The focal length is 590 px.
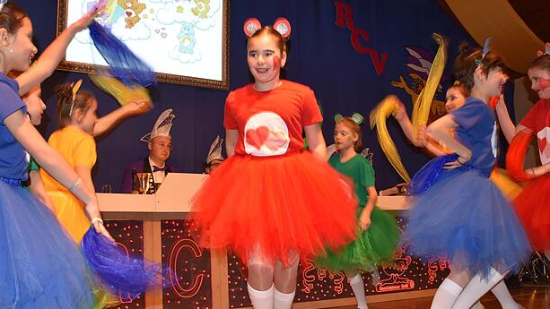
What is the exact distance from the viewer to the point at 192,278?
13.5ft

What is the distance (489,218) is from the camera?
247 cm

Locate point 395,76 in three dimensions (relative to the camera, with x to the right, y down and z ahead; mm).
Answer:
(1482, -961, 7271)

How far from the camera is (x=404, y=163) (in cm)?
722

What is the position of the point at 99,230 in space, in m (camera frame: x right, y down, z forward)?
(-0.52, 0.23, 1.77)

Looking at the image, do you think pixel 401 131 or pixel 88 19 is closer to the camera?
pixel 88 19

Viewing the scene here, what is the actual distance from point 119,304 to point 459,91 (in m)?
2.47

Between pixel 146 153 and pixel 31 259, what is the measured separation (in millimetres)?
3929

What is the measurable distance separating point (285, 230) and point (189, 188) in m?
1.87

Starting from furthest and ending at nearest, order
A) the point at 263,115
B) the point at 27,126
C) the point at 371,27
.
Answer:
the point at 371,27, the point at 263,115, the point at 27,126

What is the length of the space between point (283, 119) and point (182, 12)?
3366mm

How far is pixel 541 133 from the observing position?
3263 mm

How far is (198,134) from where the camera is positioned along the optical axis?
5770 millimetres

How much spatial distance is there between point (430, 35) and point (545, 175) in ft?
16.1

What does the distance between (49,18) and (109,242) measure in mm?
3819

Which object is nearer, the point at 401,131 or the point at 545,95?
the point at 545,95

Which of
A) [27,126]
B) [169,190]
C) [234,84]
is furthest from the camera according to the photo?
[234,84]

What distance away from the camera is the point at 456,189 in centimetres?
259

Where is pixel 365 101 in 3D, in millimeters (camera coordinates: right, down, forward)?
(1072, -625, 6979)

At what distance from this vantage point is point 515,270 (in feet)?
8.95

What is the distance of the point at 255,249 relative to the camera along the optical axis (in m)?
2.32

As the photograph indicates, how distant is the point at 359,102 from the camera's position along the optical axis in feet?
22.7
